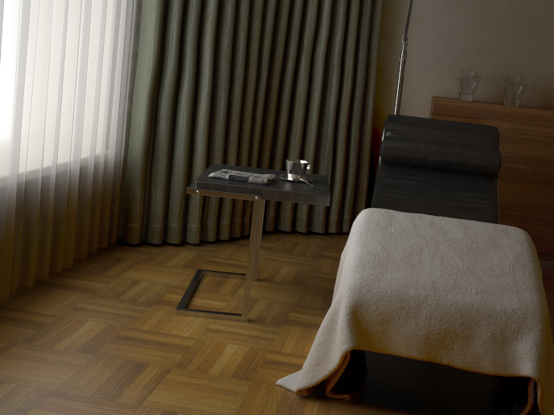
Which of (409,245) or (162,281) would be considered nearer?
(409,245)

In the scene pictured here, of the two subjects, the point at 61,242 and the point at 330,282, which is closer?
the point at 61,242

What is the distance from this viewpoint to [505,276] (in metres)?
2.18

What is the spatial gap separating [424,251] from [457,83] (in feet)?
6.83

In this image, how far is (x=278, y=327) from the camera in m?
2.77

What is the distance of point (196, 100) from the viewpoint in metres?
3.65

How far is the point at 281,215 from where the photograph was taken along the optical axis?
422 cm

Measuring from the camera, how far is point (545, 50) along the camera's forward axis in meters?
4.25

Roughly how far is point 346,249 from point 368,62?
2.14m

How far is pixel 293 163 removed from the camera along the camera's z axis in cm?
292

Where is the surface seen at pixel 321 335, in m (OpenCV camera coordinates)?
(0.14, 0.39, 2.20)

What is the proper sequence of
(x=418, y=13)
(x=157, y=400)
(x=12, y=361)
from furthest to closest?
(x=418, y=13) > (x=12, y=361) > (x=157, y=400)

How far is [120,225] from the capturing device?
12.0ft

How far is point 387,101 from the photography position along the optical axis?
4.49 metres

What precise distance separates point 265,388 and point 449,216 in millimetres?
1321

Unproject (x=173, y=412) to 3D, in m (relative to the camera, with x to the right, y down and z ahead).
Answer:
(-0.29, 0.57, 2.06)

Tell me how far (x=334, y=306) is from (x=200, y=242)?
1800 mm

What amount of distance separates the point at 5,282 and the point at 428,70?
2.85m

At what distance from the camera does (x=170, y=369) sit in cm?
232

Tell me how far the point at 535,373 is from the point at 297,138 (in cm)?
237

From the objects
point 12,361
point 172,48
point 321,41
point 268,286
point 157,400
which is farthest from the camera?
point 321,41

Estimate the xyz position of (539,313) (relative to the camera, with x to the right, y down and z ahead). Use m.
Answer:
(0.76, 0.31, 2.07)

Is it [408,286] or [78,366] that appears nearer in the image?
[408,286]
